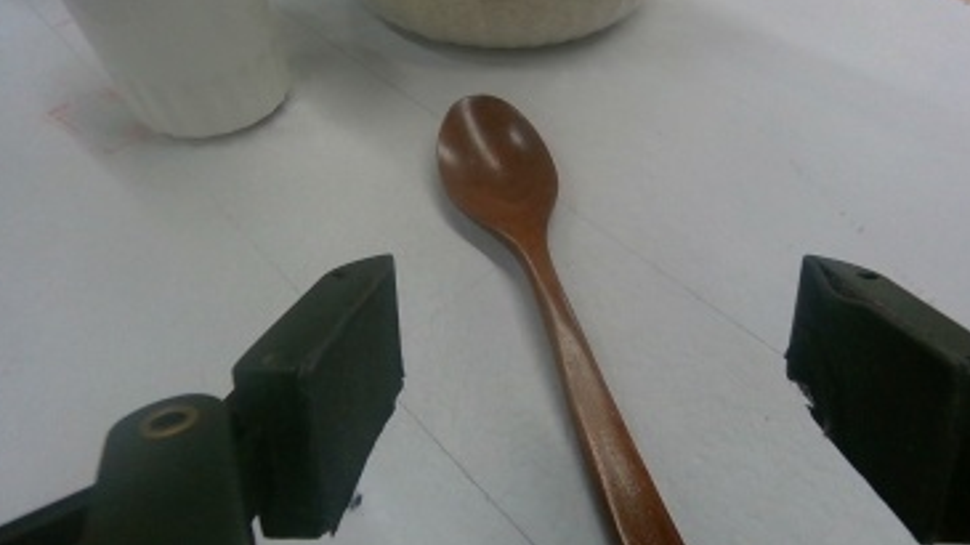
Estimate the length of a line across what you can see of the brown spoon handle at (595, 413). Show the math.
Physical size ≈ 1.3 cm
Edges: (574, 423), (616, 405)
Size in pixels = √((616 - 574)² + (423 - 405)²) = 46 px
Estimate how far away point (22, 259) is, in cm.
19.1
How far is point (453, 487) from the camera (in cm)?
15.0
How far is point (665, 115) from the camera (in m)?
0.253
